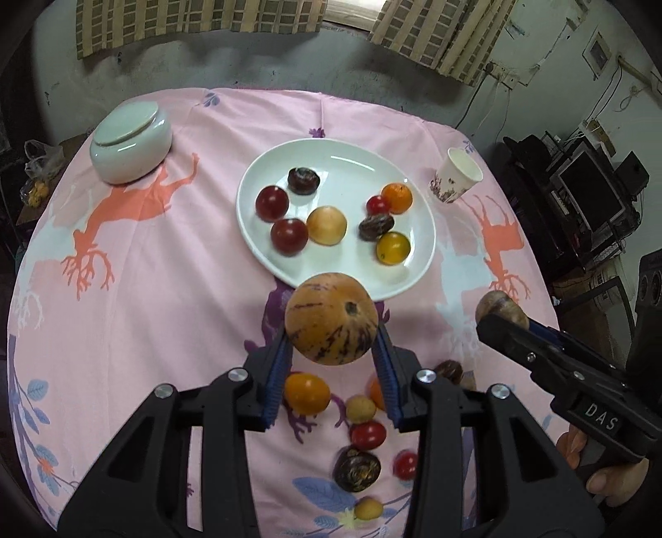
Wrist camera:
20 millimetres wide hole, the striped melon-like fruit at 331,319 pass or not
Answer yes or no.
=> No.
Need the farther of the striped melon-like fruit at 331,319 and the pink tablecloth at 166,290 from the camera.
=> The pink tablecloth.
How far does the camera sit from the white plate at 414,273?
=> 285 millimetres.
